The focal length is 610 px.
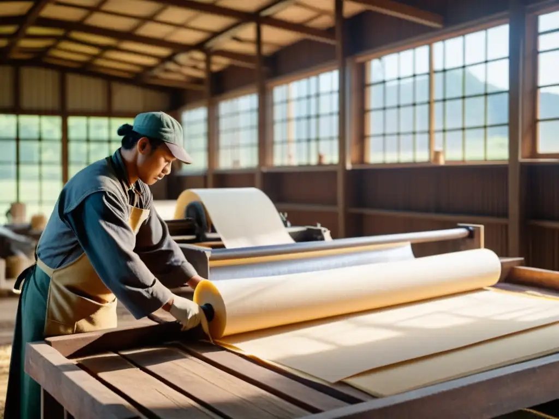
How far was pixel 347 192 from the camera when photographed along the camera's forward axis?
25.2 feet

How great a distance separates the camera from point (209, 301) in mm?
1931

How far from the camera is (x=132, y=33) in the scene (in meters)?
9.70

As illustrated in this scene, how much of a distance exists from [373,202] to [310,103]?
2082mm

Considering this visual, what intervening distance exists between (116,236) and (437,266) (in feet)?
4.62

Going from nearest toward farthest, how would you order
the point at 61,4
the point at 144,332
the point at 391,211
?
the point at 144,332 → the point at 391,211 → the point at 61,4

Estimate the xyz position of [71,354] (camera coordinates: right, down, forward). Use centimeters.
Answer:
(-58, 40, 170)

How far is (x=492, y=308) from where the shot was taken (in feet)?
7.60

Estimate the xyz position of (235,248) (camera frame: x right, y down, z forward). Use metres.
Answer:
(-0.17, 0.15, 2.32)

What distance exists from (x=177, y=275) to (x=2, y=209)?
11851mm

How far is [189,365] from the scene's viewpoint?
1646 millimetres

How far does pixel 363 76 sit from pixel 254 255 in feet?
19.3

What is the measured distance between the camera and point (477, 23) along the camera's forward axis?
606cm

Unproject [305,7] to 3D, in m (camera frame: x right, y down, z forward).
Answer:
(0.33, -2.54, 7.75)

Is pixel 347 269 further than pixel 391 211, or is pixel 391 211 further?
pixel 391 211

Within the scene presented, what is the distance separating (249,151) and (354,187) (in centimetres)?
341

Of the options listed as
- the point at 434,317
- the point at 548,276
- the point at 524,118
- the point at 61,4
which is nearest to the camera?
the point at 434,317

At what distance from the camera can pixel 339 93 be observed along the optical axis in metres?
7.72

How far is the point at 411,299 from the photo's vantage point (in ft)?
7.95

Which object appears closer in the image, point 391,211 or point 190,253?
point 190,253

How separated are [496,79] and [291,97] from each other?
153 inches

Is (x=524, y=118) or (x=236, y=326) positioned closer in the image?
(x=236, y=326)

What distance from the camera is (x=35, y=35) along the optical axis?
10695 mm
